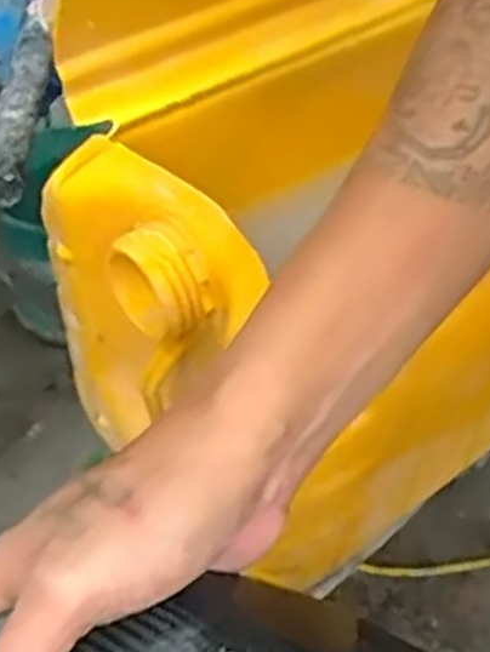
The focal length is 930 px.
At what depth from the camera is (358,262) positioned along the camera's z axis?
32.3cm

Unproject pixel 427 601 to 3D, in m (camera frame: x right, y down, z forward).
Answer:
(0.246, 0.371, 1.256)

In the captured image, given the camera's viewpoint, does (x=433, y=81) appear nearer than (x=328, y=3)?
Yes

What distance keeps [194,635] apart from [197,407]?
72mm

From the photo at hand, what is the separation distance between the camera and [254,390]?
0.974 ft

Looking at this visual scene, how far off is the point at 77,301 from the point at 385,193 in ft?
0.957

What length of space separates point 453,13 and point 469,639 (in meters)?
1.038

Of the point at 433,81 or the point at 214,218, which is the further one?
the point at 214,218

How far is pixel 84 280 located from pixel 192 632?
0.965 ft

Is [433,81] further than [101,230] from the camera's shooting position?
No

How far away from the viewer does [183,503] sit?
27.8 centimetres

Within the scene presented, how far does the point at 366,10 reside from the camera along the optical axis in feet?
2.215

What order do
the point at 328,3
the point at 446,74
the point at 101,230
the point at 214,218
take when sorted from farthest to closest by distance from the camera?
the point at 328,3 → the point at 101,230 → the point at 214,218 → the point at 446,74

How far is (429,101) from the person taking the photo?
1.125 ft

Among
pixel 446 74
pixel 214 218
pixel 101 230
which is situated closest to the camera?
pixel 446 74

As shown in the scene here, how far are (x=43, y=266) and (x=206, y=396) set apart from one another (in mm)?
1116

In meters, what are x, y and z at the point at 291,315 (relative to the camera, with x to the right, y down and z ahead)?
(0.016, -0.004, 0.311)

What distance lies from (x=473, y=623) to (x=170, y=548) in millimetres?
1068

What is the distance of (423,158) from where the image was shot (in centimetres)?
33.5

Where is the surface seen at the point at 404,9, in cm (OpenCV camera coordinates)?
(12.1, -24.1, 69.6)

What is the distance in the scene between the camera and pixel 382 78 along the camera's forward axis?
0.732 m

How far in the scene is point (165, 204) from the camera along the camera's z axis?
0.483m

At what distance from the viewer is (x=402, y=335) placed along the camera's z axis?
1.089ft
